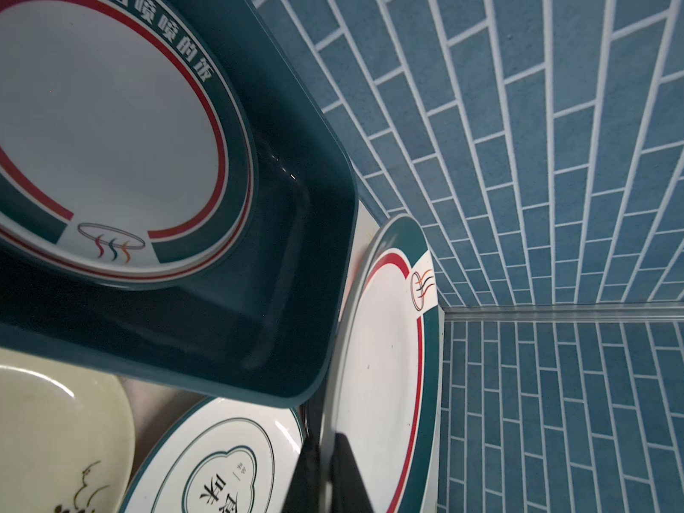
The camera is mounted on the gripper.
Estimate the distance from the camera to the spot at pixel (299,290). A rough figure will do.
Answer:
31 cm
Estimate the distance from the camera to the spot at pixel (98,429). A rough figure will do.
Answer:
16 cm
Estimate the distance from the camera to the spot at pixel (409,205). A rough figure will do.
Answer:
54 cm
Estimate the distance from the camera to the spot at pixel (101,365). A rough figure will do.
Answer:
12 cm
Estimate the distance from the camera to the spot at pixel (325,89). A rough figure will do.
Answer:
37 cm
